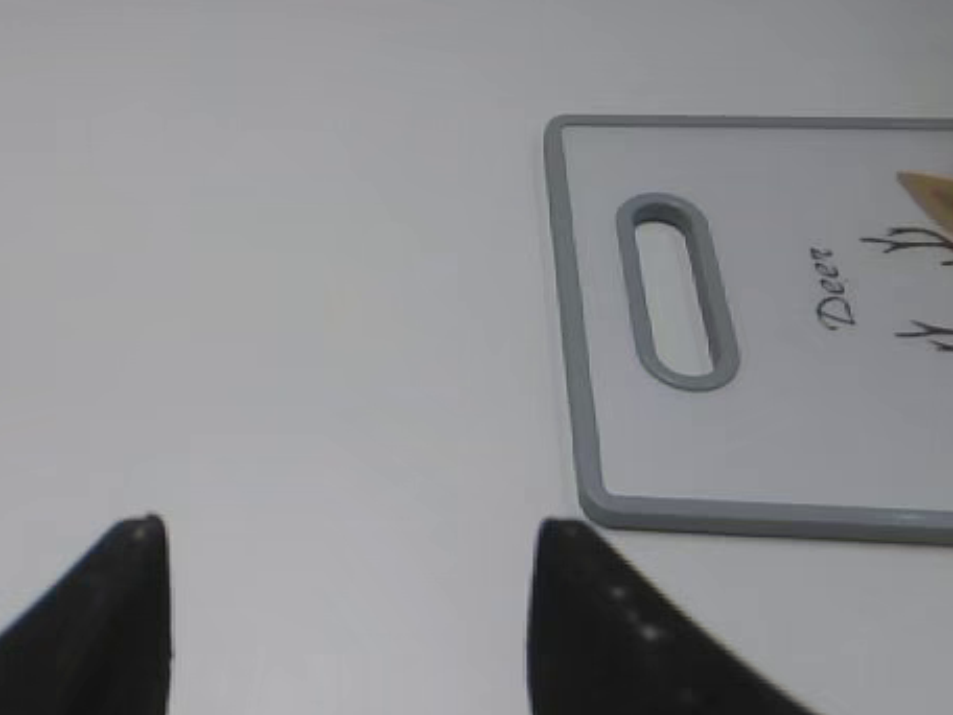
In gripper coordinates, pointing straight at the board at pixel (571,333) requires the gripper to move down.
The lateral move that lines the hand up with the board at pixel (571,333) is 0.097 metres right.
